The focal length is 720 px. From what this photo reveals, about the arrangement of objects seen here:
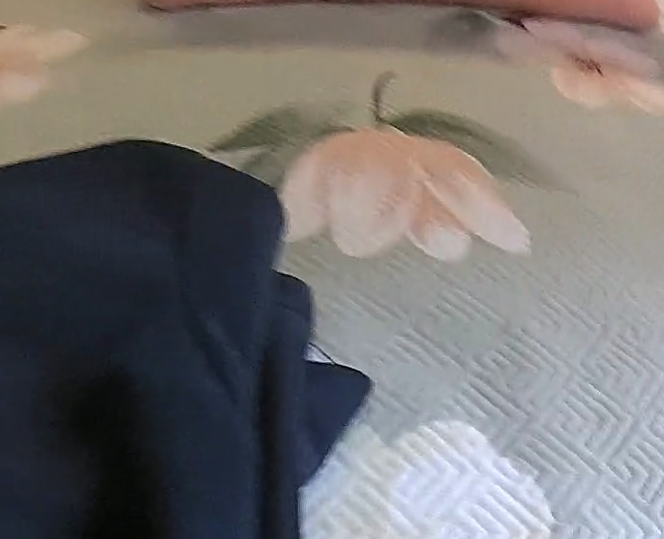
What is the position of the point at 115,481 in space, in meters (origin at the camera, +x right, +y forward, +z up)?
(-0.092, 0.286, -0.090)

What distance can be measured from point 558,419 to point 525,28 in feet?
1.829

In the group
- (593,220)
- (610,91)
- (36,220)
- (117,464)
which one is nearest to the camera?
(117,464)

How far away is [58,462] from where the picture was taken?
29.2 cm

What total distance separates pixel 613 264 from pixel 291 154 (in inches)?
9.95

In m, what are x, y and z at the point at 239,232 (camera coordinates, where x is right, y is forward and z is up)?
(-0.052, 0.413, 0.021)

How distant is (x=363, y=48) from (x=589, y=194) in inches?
11.34

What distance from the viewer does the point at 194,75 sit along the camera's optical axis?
0.680m

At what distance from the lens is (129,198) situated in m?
0.430

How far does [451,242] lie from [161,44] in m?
0.426

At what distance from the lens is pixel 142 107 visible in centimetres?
63.7

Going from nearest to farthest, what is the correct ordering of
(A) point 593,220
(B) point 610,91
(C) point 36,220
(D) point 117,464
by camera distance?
(D) point 117,464, (C) point 36,220, (A) point 593,220, (B) point 610,91

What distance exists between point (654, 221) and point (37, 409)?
477mm

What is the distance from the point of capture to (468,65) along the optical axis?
0.707 m

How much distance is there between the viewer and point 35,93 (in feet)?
2.182

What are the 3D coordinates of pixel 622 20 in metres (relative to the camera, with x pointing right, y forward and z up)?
(0.370, 0.812, 0.325)

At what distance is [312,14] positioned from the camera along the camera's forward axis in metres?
0.785

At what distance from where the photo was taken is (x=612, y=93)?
2.286 feet

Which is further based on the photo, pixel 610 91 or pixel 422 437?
pixel 610 91

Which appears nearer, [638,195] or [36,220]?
[36,220]

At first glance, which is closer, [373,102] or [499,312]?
[499,312]

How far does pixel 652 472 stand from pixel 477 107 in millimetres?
390

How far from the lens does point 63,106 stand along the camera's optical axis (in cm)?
64.4
